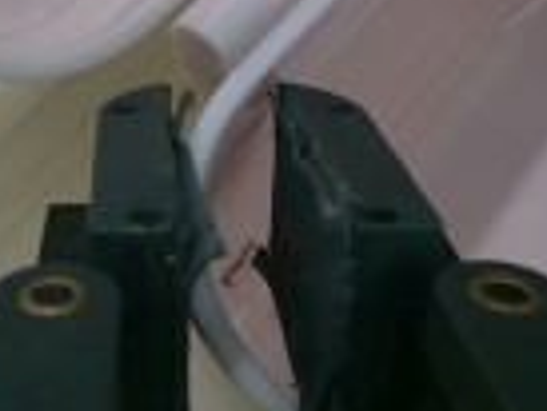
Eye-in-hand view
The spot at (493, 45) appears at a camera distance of 25 centimeters.
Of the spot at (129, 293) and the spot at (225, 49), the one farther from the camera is the spot at (225, 49).
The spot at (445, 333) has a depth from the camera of 7 centimeters.
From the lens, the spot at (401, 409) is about 8 centimeters away.
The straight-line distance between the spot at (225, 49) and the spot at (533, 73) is 16 centimeters.
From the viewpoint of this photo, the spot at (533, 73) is 25 centimeters away.
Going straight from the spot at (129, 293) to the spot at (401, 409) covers 3 centimeters.
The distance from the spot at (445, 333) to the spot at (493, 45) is 19 centimeters.
